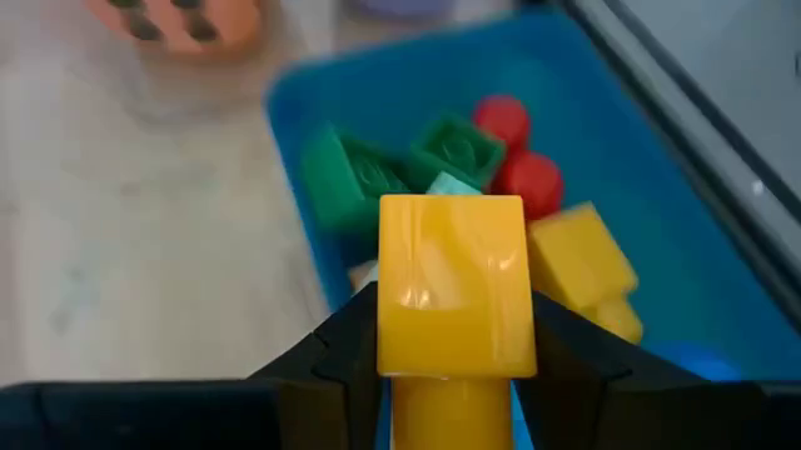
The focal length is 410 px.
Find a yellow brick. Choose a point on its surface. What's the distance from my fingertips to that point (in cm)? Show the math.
Where the fingertips would meet: pixel (441, 298), depth: about 10.9 cm
Yellow brick: pixel (454, 286), depth: about 8.2 cm
Forward = object depth - fingertip depth = 8.2 - 10.9 = -2.7 cm
Right of the fingertips: about 0.0 cm
Down from the fingertips: about -0.7 cm
Distance = sqrt(forward^2 + right^2 + down^2) = sqrt((-2.7)^2 + 0.0^2 + (-0.7)^2) = 2.8 cm
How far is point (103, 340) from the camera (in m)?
0.169
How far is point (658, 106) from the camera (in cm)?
21.1
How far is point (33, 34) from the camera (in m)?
0.231
